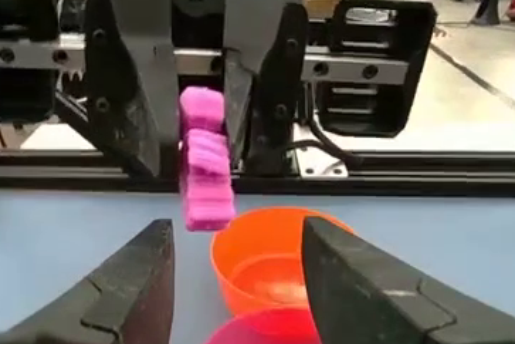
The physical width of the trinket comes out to 12 mm.
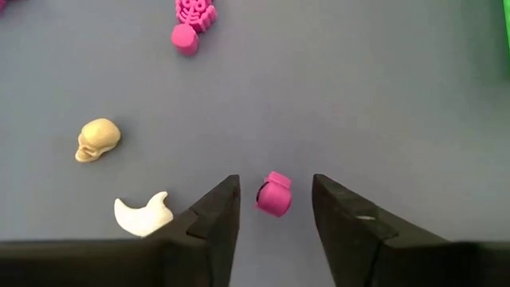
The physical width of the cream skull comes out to 15 mm.
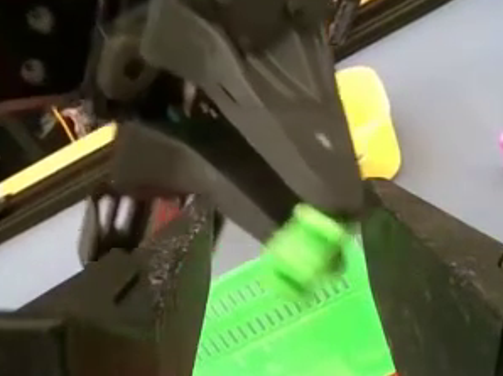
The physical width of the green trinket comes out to 15 mm.
